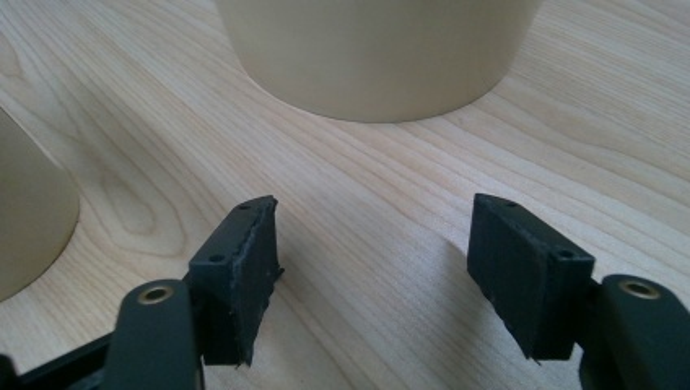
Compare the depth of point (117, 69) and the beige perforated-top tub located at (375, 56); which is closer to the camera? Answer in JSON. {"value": "beige perforated-top tub located at (375, 56)"}
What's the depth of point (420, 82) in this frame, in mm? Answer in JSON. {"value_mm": 122}
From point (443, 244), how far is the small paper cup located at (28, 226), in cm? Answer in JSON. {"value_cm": 11.9}
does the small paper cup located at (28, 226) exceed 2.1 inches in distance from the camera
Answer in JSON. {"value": true}
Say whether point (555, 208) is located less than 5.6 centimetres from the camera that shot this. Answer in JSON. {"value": false}
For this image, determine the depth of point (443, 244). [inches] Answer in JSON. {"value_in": 4.3}
